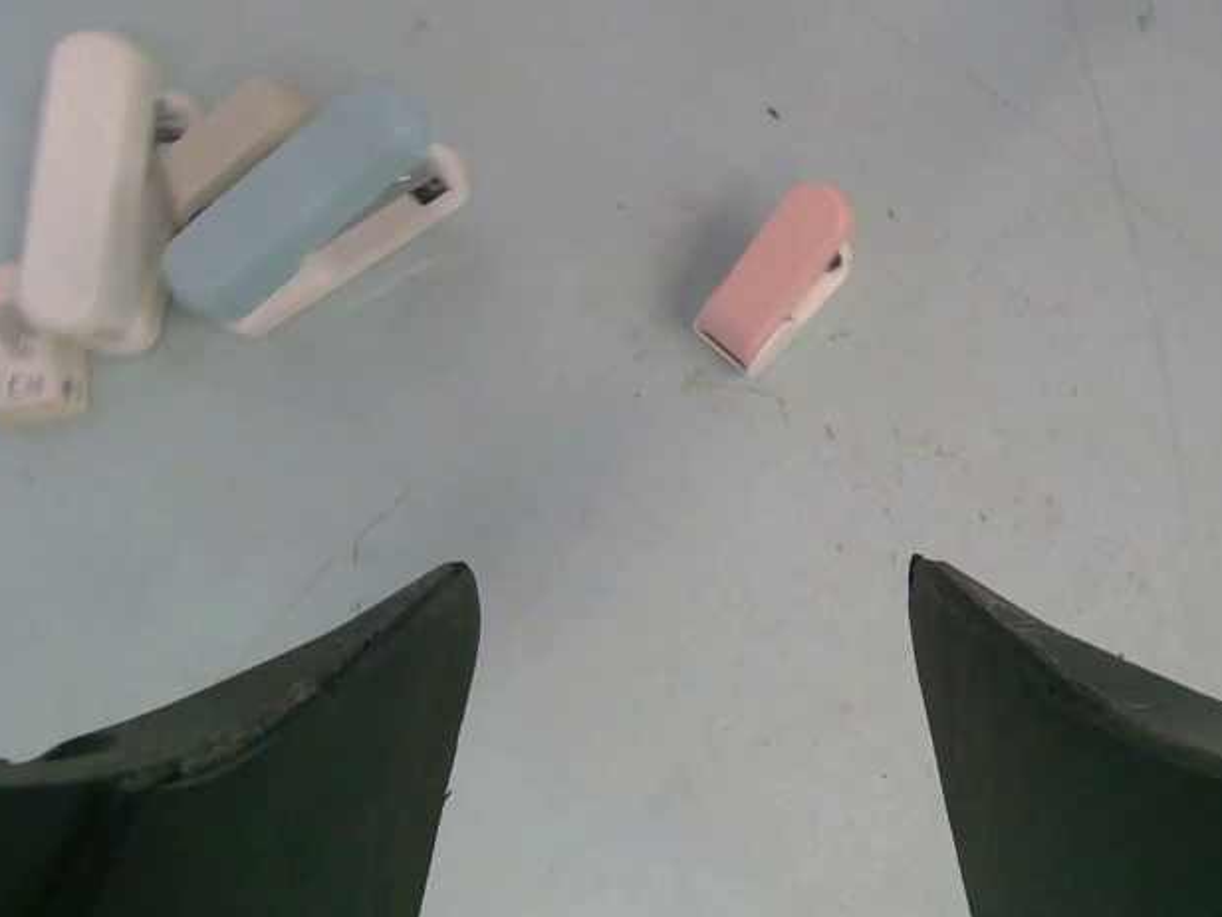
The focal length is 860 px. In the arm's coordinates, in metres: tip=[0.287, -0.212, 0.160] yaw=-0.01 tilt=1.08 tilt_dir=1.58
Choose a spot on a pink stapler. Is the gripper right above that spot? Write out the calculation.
Pink stapler: at (792, 266)
Where the gripper would land: (707, 615)
Error right in the image: about 0.029 m
Error up in the image: about 0.109 m
Image right, in the arm's axes = (cos(yaw), sin(yaw)) = (cos(-0.01), sin(-0.01)) = (1.000, -0.010)
Image up, in the arm's axes = (-sin(yaw), cos(yaw)) = (0.010, 1.000)
Move = error right * image right + error up * image up = 0.029 * (1.000, -0.010) + 0.109 * (0.010, 1.000) = (0.030, 0.109) m
New position = tip + move = (0.287, -0.212) + (0.030, 0.109) = (0.317, -0.103) m
Distance to move = sqrt(0.030^2 + 0.109^2) = 0.113 m
Lined up (within 0.02 m)? 0.113 >= 0.02, so no
